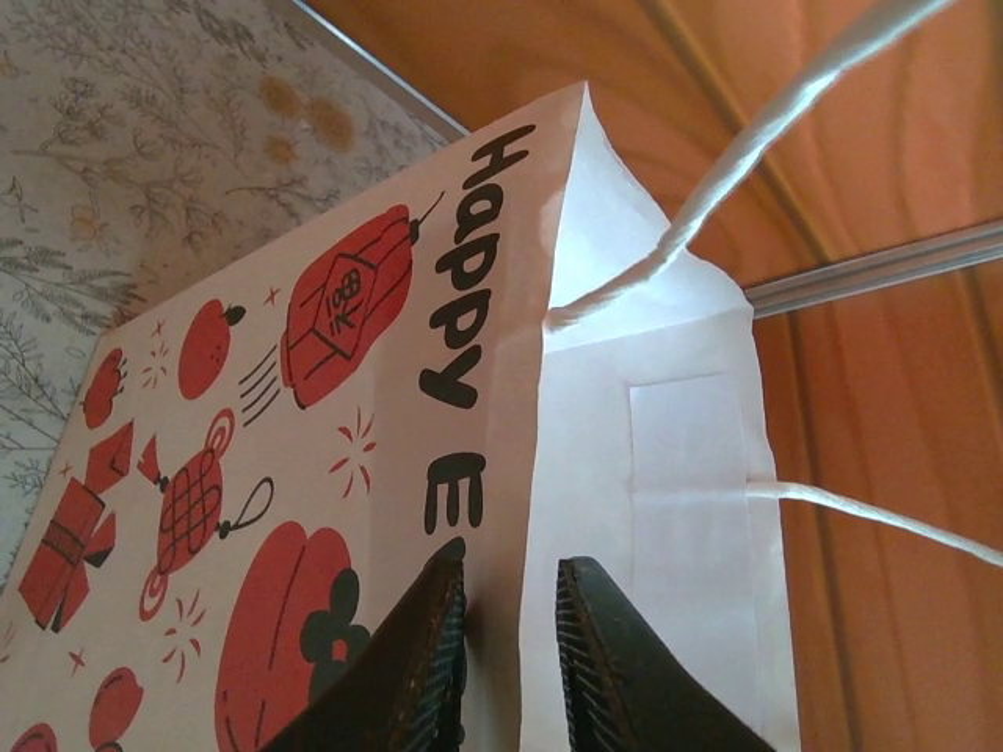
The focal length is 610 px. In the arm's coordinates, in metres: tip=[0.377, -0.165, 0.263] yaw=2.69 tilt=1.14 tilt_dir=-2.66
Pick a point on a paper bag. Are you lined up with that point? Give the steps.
Paper bag: pixel (353, 403)
Where the gripper would land if it went straight down: (349, 589)
Offset right in the image ≈ 0.001 m
Offset up in the image ≈ 0.041 m
Image right, in the arm's axes = (cos(yaw), sin(yaw)) = (cos(2.69), sin(2.69)) = (-0.900, 0.436)
Image up, in the arm's axes = (-sin(yaw), cos(yaw)) = (-0.436, -0.900)
Move = offset right · image right + offset up · image up = 0.001 · (-0.900, 0.436) + 0.041 · (-0.436, -0.900) = (-0.019, -0.036) m
Target = tip + move = (0.377, -0.165) + (-0.019, -0.036) = (0.358, -0.201) m
Length of the move = √((-0.019)² + (-0.036)²) = 0.041 m
Lined up (within 0.02 m)? 0.041 ≥ 0.02, so no
